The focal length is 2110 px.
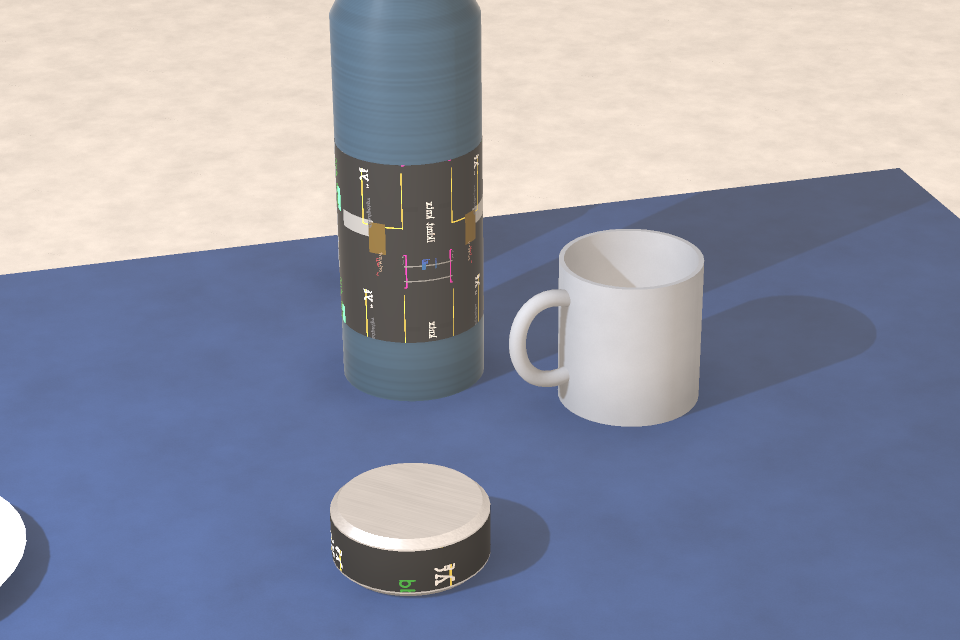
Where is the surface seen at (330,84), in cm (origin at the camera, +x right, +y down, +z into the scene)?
(-25.8, -40.6, 364.5)

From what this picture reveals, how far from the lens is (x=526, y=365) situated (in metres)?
1.250

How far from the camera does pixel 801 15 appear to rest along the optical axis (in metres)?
3.957

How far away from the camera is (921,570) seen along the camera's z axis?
3.665 ft

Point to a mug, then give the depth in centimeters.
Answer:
[622, 330], 123.0 centimeters

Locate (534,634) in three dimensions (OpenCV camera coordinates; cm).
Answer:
(2.8, 15.9, 106.8)

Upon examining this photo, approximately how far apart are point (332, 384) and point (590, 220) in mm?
301

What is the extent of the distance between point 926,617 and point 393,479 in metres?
0.288

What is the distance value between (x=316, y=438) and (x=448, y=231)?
14.5 cm

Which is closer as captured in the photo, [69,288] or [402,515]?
[402,515]

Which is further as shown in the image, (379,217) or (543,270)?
(543,270)

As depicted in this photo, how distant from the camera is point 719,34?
3864mm

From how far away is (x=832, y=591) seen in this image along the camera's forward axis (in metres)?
1.100

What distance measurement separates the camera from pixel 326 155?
335.5cm

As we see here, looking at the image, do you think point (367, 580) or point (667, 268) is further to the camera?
point (667, 268)

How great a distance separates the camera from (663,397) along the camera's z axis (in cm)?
125.3

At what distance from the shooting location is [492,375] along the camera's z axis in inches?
51.85

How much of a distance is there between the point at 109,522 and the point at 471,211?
0.919ft
